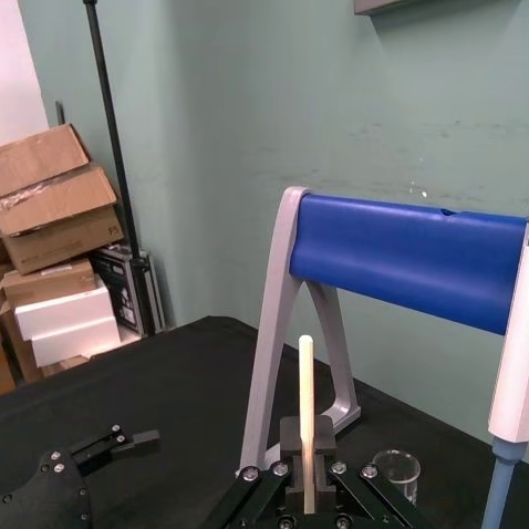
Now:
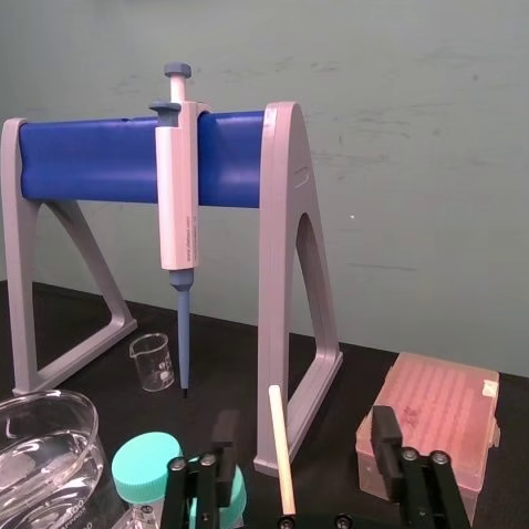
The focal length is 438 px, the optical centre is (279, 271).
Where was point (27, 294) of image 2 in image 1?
[271, 379]
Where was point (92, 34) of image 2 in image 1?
[341, 81]
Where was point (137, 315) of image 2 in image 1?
[361, 401]
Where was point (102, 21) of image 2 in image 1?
[354, 68]
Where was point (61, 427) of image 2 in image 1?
out of view
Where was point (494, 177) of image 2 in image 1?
out of view
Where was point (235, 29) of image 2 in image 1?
[517, 78]
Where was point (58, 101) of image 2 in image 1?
[291, 143]
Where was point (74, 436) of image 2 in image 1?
out of view
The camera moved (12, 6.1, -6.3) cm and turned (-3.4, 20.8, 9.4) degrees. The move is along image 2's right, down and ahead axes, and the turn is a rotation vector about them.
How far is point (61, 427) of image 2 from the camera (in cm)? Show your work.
Match in image 1: out of view, so can't triangulate
Depth by eye: about 27.3 cm
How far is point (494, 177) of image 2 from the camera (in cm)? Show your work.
Match in image 1: out of view, so can't triangulate
Depth by eye: about 62.0 cm
